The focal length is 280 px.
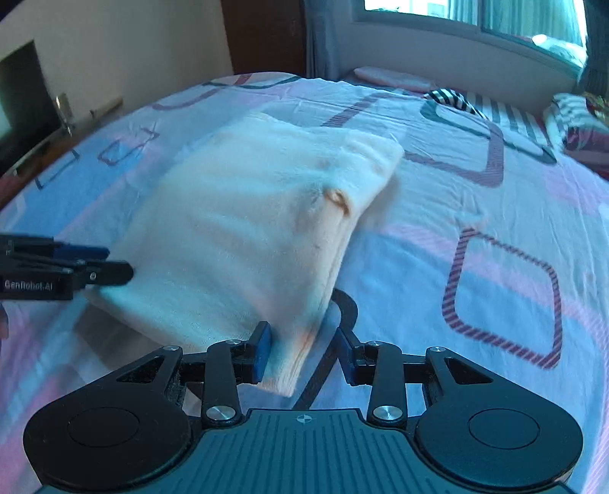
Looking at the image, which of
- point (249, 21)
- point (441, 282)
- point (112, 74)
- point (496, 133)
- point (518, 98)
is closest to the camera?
point (441, 282)

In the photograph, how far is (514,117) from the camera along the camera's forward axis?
44.75 inches

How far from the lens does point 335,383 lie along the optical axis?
0.148m

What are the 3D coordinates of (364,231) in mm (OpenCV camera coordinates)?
(47, -24, 218)

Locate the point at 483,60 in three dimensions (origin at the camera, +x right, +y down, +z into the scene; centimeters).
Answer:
(117.1, -132.3, 121.4)

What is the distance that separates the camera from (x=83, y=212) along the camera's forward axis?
28.1 centimetres

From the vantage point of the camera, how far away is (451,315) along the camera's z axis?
0.551 feet

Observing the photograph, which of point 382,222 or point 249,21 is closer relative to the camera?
point 382,222

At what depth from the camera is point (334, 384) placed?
14.8cm

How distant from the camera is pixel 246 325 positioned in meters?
0.159

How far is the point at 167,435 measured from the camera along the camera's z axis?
0.046 metres

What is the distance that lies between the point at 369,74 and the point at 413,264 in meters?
1.705

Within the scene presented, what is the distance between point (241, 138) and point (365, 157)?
0.129 m

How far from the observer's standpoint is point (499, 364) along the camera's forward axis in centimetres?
13.9

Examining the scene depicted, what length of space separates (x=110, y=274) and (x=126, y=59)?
7.924 ft

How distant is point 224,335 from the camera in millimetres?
155

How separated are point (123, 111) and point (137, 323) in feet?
7.822

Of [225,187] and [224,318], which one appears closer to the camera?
[224,318]

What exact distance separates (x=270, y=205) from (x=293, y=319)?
8.5 cm

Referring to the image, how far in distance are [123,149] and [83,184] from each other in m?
0.100

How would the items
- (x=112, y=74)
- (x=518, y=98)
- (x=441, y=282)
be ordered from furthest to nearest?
(x=112, y=74)
(x=518, y=98)
(x=441, y=282)

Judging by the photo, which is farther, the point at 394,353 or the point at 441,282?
the point at 441,282

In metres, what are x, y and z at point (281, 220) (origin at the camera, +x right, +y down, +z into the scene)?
(-0.015, -0.028, 0.188)
